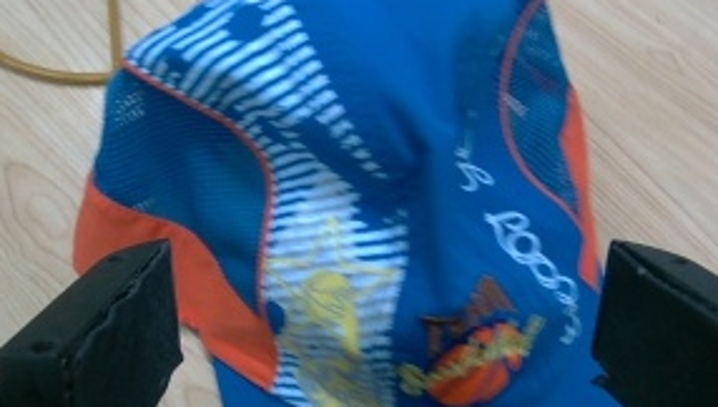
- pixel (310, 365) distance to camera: 162 millimeters.
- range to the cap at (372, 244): 145 millimeters.
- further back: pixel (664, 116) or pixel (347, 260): Pixel (664, 116).
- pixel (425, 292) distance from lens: 138 millimeters.
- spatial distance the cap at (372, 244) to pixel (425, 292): 19 millimeters.
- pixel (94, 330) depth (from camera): 68 millimeters.
